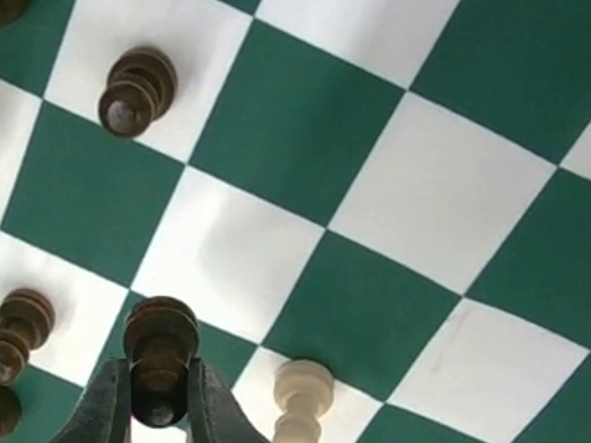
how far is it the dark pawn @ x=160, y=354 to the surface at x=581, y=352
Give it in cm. 11.4
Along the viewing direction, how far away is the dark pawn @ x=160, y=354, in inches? 5.6
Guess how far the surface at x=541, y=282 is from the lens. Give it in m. 0.196
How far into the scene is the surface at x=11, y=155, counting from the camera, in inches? 7.2
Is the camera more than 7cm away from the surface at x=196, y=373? yes
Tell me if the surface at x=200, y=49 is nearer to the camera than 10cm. no
